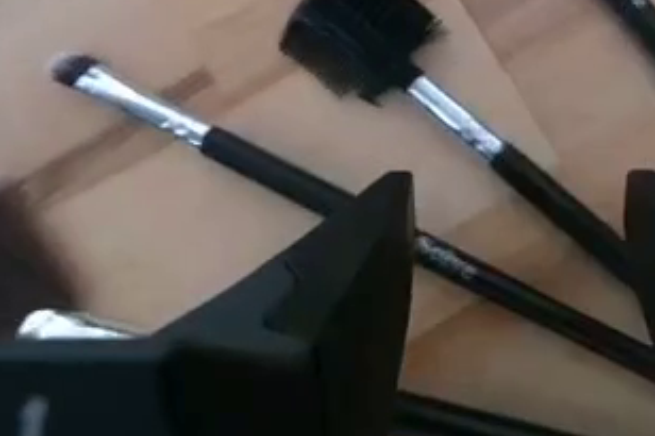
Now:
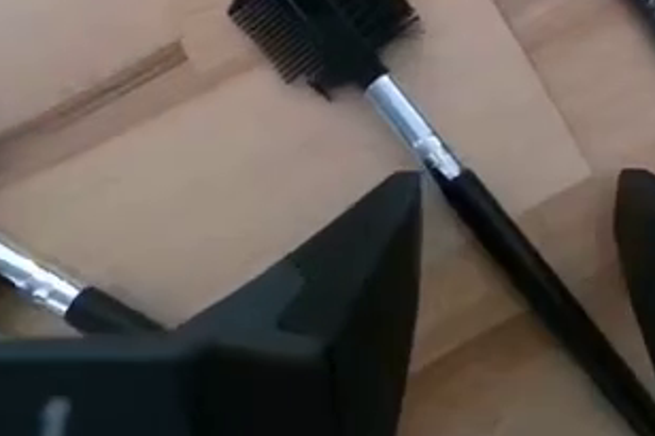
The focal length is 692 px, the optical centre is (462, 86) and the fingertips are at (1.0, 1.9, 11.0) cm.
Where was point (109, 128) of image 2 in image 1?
[156, 142]
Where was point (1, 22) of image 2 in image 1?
[60, 59]
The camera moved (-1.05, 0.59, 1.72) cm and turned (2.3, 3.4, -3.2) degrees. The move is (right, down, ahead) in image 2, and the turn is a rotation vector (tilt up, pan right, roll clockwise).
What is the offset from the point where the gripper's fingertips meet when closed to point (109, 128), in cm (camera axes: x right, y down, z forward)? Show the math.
Match in image 1: (156, 142)
Lens distortion: small
With the camera's turn undone = (156, 142) rotated by (-2.3, -3.4, 3.2) degrees = (101, 153)
Disparity in y = 153 - 128 = 25 px
Pixels from centre = 153 - 86 = 67 px
Depth = (focal length * move down - pixels from centre * move ahead) / disparity = (692 * 0.59 - 67 * 1.72) / 25 = (408.28 - 115.24) / 25 = 293.04 / 25 = 11.7 cm
Right of the camera = (x - centre x) * depth / focal length = (109 - 462) * 11.7 / 692 = -6.0 cm
Down from the camera = (y - centre y) * depth / focal length = (128 - 86) * 11.7 / 692 = 0.7 cm
Offset = (right, down, depth) - fingertips = (-6.0, 0.7, 11.7) - (1.0, 1.9, 11.0) = (-7.0, -1.2, 0.7) cm
Between the fingers? no
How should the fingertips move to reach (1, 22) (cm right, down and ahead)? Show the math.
Match in image 1: (60, 59)
Lens distortion: small
With the camera's turn undone = (60, 59) rotated by (-2.3, -3.4, 3.2) degrees = (5, 62)
Disparity in y = 62 - 22 = 40 px
Pixels from centre = 62 - 86 = -24 px
Depth = (focal length * move down - pixels from centre * move ahead) / disparity = (692 * 0.59 - (-24) * 1.72) / 40 = (408.28 - (-41.28)) / 40 = 449.56 / 40 = 11.2 cm
Right of the camera ≈ -7.6 cm
Down from the camera ≈ -1.1 cm
Offset = (right, down, depth) - fingertips = (-7.6, -1.1, 11.2) - (1.0, 1.9, 11.0) = (-8.6, -3.0, 0.2) cm
Between the fingers? no
